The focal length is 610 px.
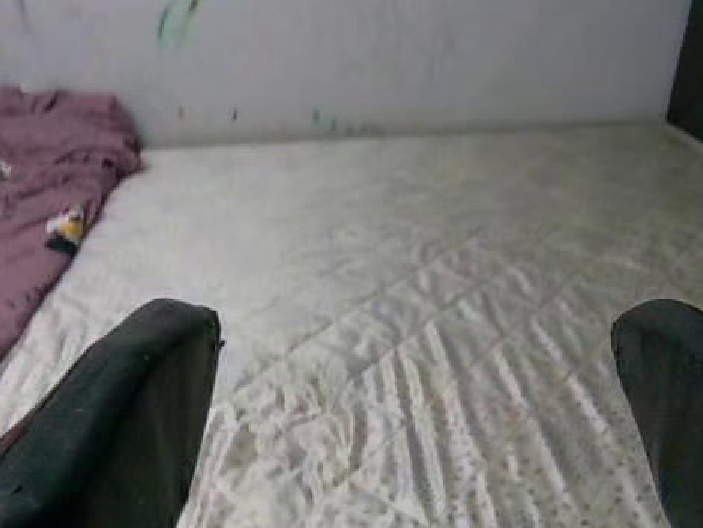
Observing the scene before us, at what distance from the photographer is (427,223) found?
1040 millimetres

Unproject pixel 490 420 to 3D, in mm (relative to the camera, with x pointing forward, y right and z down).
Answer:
(641, 148, 166)

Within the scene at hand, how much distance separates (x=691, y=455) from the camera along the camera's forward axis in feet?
0.27

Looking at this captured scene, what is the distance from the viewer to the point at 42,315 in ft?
2.79

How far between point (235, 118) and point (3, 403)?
2.836ft

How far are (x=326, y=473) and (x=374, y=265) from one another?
1.302 feet

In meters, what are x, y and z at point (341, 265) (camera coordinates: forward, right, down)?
(0.931, -0.014, 0.003)

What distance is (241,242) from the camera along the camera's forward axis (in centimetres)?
100.7

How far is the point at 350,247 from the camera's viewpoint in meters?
0.98

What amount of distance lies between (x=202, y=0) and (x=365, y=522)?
3.672 feet

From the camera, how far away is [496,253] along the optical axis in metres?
0.95

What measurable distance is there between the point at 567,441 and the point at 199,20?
1.11 m

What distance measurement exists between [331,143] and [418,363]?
780 millimetres

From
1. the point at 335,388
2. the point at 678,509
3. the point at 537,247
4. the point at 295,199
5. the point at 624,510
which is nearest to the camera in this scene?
the point at 678,509

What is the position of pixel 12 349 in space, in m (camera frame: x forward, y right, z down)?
(0.785, -0.428, 0.109)

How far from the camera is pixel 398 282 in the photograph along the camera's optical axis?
88.2cm

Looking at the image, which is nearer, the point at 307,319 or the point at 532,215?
the point at 307,319

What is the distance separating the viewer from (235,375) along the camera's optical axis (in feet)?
2.37

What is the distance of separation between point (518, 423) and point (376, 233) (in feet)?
1.50

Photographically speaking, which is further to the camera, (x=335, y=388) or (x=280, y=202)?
(x=280, y=202)

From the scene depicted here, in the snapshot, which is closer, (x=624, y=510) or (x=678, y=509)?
(x=678, y=509)

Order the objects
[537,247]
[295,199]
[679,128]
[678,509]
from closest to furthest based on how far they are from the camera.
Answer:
[678,509] < [537,247] < [295,199] < [679,128]

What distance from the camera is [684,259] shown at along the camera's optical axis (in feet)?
2.98
